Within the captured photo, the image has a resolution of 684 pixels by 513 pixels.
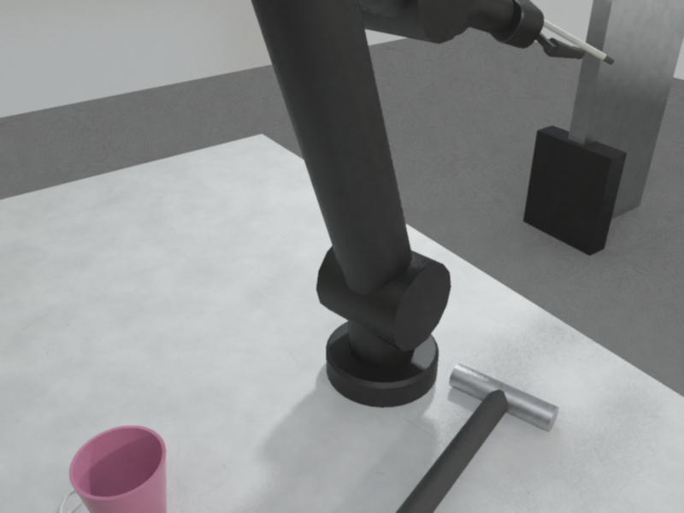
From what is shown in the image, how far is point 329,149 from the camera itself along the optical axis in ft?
1.640

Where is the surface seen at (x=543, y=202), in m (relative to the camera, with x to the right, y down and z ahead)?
(0.867, -0.234, 2.788)

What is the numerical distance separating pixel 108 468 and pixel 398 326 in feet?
0.938

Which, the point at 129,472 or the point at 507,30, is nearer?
the point at 129,472

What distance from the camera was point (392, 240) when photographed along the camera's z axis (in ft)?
1.904

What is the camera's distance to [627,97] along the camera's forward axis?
2579 millimetres

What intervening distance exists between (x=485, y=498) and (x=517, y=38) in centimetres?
46.6

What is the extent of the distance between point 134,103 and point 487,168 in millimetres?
2451

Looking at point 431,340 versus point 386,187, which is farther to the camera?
point 431,340

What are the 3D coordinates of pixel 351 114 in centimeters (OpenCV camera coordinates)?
(0.7, -10.5, 48.0)

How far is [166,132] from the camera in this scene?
3925 millimetres

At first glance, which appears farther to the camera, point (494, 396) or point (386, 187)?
point (494, 396)

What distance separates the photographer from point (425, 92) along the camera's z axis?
4486mm

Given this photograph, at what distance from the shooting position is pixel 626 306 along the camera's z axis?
238.1 cm

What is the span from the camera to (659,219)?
9.611 feet

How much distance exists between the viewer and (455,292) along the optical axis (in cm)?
85.0

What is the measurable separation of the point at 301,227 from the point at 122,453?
507 millimetres
